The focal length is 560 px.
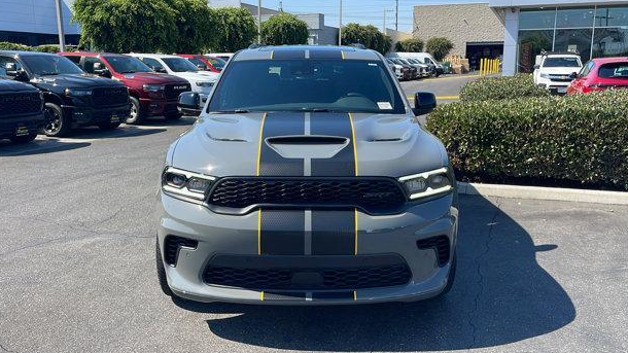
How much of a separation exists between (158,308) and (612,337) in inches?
119

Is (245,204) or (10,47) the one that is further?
(10,47)

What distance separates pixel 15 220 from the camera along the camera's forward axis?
5.96 m

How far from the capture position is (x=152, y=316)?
3.81m

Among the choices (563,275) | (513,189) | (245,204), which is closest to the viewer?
(245,204)

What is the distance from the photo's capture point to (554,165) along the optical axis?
6.87 m

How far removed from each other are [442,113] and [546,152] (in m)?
1.37

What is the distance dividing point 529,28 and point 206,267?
2888cm

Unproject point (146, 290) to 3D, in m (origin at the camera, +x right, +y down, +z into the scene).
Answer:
(-1.26, 0.86, 4.21)

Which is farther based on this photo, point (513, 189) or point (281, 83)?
point (513, 189)

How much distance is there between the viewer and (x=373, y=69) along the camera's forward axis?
16.7ft

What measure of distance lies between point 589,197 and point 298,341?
4.66 m

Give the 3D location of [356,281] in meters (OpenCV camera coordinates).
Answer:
(0.25, 0.61, 3.28)

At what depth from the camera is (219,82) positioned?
491 centimetres

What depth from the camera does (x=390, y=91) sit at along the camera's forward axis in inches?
192

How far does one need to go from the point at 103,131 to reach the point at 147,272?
9791 millimetres

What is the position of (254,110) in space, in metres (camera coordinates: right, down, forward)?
(-0.48, -0.53, 4.50)

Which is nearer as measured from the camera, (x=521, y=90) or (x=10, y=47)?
(x=521, y=90)

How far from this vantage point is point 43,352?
3.36 meters

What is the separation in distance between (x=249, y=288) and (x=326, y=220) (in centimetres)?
62

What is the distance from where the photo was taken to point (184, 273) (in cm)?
336

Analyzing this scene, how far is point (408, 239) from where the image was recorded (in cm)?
327

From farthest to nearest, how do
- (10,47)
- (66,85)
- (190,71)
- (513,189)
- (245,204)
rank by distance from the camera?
(10,47) > (190,71) > (66,85) > (513,189) > (245,204)
